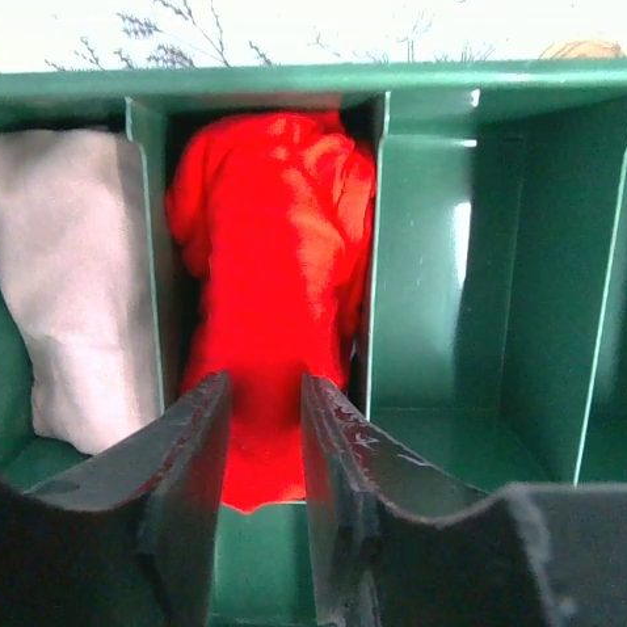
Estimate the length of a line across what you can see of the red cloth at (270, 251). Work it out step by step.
True size ≈ 10.3 cm
Endpoints: (270, 113), (270, 501)
Size in pixels = 501 - 113 = 388 px
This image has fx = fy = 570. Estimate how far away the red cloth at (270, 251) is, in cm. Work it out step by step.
Distance from the camera = focal length * true size / size in pixels = 570 * 10.3 / 388 = 15.1 cm
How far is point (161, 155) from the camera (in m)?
0.153
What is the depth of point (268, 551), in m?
0.244
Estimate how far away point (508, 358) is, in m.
0.216
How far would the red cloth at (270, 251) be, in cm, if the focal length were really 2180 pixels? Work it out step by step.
Distance from the camera = focal length * true size / size in pixels = 2180 * 10.3 / 388 = 57.9 cm
